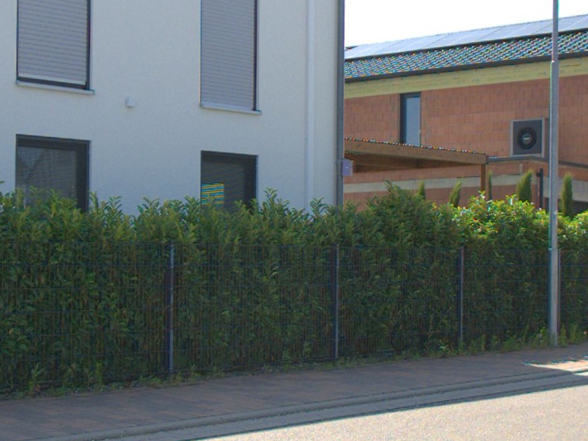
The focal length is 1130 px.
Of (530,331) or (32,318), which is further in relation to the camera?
(530,331)

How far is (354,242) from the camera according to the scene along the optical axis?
1340 cm

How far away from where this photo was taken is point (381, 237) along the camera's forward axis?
13.8 m

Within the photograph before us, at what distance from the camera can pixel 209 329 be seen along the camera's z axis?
38.0ft

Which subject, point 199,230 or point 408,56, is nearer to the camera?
point 199,230

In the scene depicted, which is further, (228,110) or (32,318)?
(228,110)

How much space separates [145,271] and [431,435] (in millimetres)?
3407

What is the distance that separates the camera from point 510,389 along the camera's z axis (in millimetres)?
11662

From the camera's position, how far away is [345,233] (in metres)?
13.4

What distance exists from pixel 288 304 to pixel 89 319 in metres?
2.86

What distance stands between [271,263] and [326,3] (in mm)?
5697

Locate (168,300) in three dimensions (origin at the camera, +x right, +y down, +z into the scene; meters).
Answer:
(-1.25, 0.76, 11.16)

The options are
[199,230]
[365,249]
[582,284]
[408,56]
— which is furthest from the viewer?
[408,56]

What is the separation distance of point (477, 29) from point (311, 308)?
25.8m

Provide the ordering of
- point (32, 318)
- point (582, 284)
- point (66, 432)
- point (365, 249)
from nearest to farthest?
1. point (66, 432)
2. point (32, 318)
3. point (365, 249)
4. point (582, 284)

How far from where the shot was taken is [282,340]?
40.4 feet

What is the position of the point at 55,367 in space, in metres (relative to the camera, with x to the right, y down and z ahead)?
(-2.20, 1.30, 10.27)

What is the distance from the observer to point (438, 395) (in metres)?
11.1

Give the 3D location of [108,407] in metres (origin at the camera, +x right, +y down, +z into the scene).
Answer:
(-1.57, 1.51, 9.42)

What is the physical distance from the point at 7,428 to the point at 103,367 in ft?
7.23

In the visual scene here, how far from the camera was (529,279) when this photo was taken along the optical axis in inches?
638

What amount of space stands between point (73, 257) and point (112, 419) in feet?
6.19

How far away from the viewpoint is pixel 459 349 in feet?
47.4
